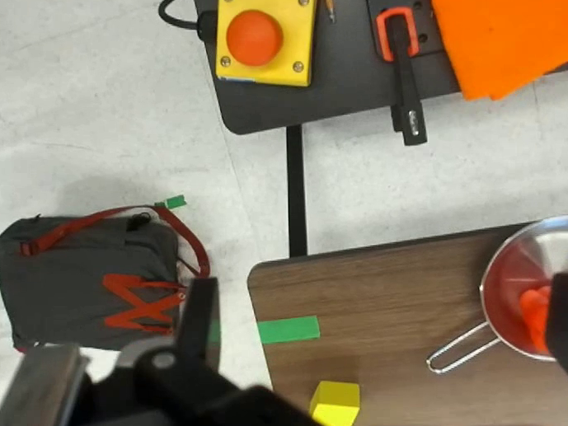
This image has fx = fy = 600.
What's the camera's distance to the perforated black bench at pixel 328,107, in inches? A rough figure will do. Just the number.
21
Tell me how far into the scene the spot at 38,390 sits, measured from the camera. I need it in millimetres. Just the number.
102
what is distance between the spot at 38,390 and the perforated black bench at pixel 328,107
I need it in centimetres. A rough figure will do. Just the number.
45
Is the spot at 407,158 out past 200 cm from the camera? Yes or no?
No
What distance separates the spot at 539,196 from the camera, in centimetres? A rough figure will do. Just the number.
123
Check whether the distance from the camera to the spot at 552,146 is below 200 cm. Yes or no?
Yes
